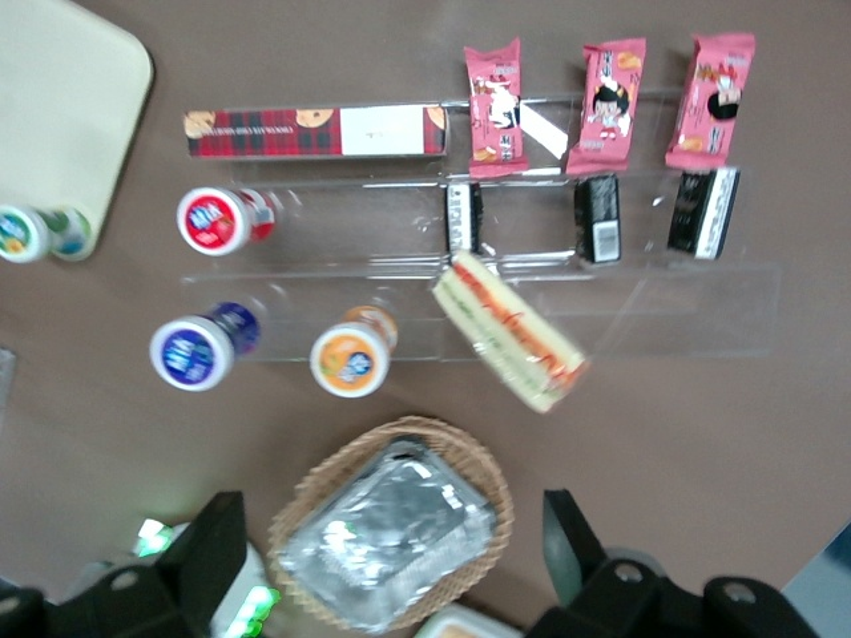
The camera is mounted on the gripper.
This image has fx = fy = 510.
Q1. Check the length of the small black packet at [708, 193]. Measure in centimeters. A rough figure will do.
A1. Around 7 centimetres, longest side.

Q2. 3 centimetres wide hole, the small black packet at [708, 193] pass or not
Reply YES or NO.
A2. NO.

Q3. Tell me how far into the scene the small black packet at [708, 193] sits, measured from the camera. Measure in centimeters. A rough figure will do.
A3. Around 42 centimetres.

